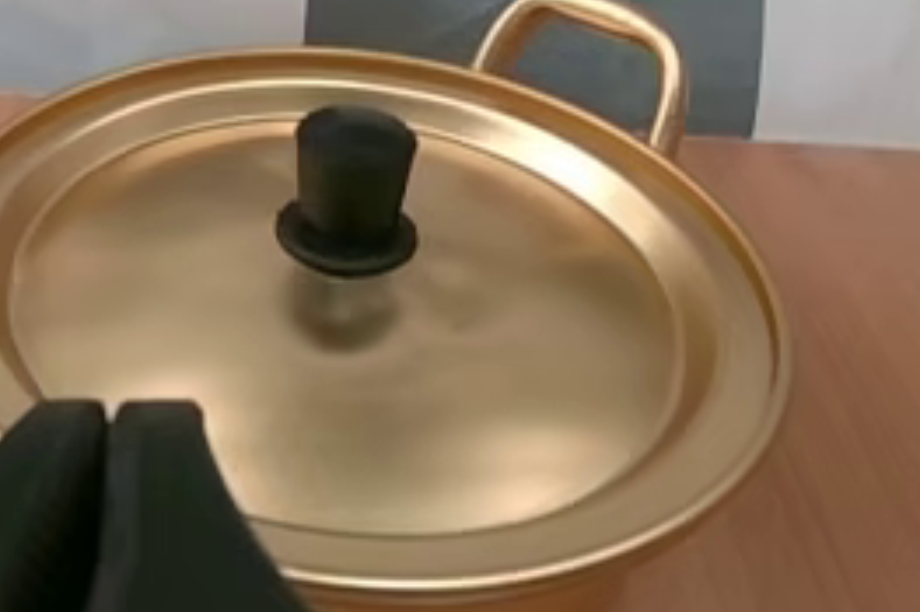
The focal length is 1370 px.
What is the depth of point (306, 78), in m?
0.34
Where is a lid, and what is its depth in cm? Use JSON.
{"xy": [344, 330], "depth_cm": 24.8}
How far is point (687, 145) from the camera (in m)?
0.46
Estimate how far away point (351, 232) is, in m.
0.26
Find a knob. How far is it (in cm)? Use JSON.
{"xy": [344, 194], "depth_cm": 25.6}
